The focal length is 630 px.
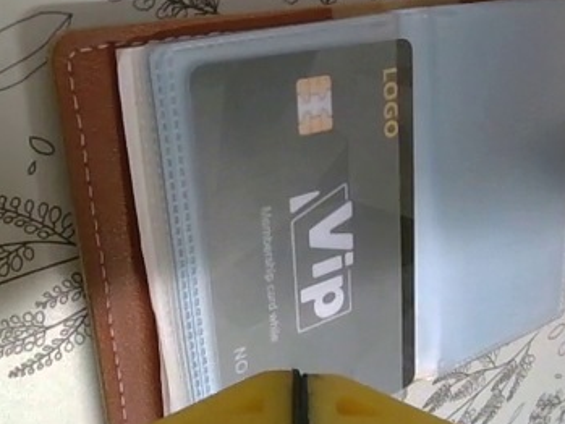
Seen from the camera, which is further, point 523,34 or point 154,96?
point 523,34

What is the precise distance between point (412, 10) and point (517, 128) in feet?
0.163

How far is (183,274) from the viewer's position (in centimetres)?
11.6

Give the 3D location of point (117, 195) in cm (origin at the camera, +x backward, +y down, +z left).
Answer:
(-10.8, -0.3, 2.8)

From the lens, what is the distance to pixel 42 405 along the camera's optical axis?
0.378ft

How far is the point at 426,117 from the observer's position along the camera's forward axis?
142 millimetres

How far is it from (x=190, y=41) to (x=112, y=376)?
0.202 ft

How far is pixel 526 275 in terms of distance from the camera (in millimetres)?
183

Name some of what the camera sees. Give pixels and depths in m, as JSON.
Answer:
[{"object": "grey VIP card", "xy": [306, 222], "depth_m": 0.130}]

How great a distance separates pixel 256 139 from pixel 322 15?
0.105 ft

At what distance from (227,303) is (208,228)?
0.053 ft

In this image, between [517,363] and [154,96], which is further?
[517,363]

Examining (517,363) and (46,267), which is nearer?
(46,267)

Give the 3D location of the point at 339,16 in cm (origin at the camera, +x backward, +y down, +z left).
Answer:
(-13.2, -4.2, -1.2)

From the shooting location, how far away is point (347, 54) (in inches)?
4.92

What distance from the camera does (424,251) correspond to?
6.03 inches

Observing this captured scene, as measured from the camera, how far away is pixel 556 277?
0.631ft

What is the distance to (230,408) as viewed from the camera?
3.17 inches
